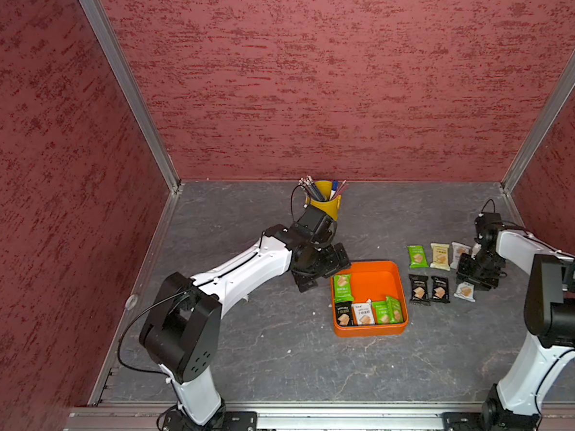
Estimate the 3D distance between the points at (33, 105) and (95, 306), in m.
0.471
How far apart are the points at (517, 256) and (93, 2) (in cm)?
106.7
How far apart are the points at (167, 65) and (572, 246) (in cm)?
120.4
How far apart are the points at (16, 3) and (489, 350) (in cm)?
123.3
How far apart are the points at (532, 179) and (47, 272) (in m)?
1.334
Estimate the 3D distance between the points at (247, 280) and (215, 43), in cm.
66.3
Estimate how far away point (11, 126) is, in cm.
62.5
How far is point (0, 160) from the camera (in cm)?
60.3
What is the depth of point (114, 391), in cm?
80.7
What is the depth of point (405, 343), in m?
0.883
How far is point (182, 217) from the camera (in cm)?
114.4
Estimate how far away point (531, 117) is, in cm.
106.0
